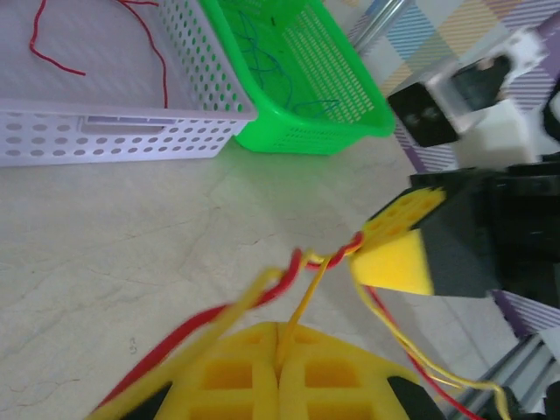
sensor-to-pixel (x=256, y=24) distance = 61.4 cm
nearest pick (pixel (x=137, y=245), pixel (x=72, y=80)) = pixel (x=137, y=245)
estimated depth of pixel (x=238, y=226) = 36.5 cm
